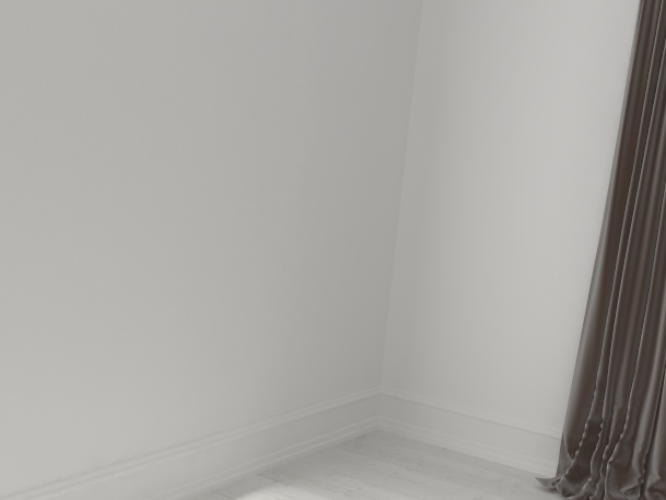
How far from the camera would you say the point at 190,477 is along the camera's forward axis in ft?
11.7

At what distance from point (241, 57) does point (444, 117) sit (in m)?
1.35

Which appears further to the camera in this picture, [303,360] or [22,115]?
[303,360]

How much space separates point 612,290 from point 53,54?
243 cm

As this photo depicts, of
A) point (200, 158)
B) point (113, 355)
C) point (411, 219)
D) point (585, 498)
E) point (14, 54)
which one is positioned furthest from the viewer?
point (411, 219)

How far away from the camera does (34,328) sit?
2.85 meters

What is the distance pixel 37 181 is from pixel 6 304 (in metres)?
0.37

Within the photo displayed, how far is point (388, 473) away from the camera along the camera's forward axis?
4.11m

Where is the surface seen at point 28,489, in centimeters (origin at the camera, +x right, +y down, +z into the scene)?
(-92, 72, 292)

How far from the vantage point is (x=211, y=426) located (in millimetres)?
3648

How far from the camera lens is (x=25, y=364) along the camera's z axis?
2840 mm

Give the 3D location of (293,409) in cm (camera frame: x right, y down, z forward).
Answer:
(-17, 68, 412)

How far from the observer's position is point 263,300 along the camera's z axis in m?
3.82

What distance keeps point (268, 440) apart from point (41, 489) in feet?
3.95

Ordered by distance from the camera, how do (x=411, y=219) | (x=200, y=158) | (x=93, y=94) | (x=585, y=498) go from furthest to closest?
(x=411, y=219), (x=585, y=498), (x=200, y=158), (x=93, y=94)

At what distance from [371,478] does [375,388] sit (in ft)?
2.45

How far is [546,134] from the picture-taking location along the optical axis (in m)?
4.27

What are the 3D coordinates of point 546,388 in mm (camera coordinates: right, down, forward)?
(941, 613, 4309)

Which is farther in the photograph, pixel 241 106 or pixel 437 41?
pixel 437 41

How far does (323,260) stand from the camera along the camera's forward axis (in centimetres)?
415

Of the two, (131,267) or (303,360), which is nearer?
(131,267)

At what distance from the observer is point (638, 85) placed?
13.0 feet

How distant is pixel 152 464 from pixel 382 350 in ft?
5.35
